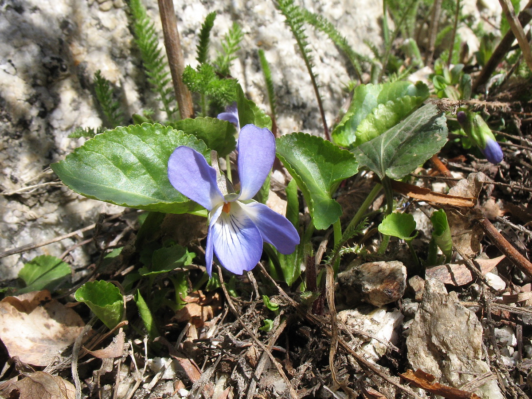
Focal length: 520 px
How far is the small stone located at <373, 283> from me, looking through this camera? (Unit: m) about 0.087 meters
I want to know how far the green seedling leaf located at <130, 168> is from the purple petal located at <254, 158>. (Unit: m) about 0.023 meters
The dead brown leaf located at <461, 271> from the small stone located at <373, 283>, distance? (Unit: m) about 0.016 meters
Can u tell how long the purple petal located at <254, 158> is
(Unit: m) about 0.011 meters
